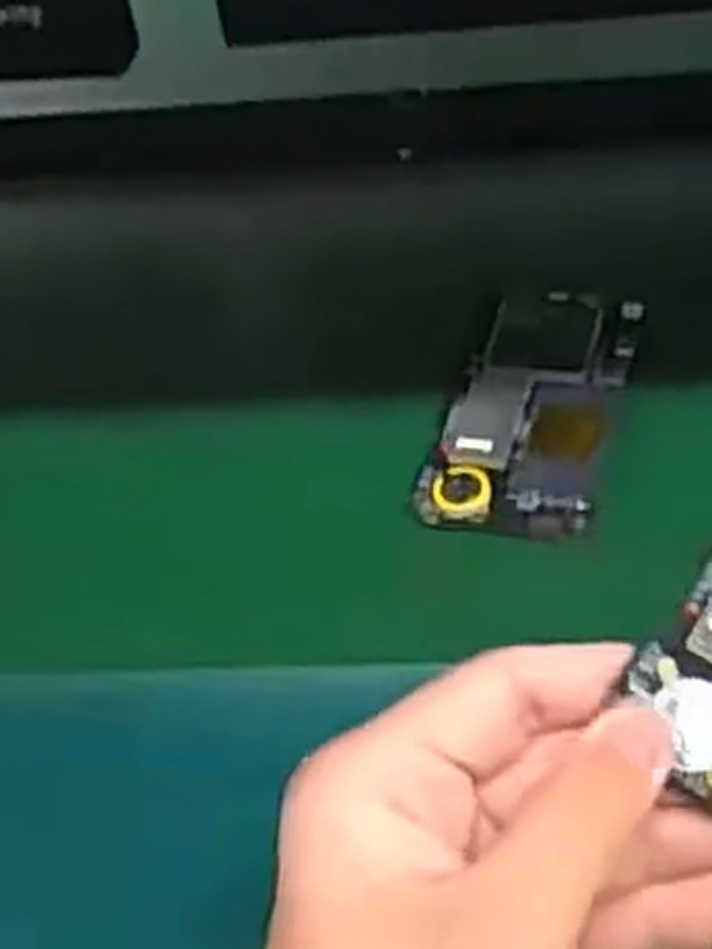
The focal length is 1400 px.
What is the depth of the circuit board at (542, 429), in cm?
53.1
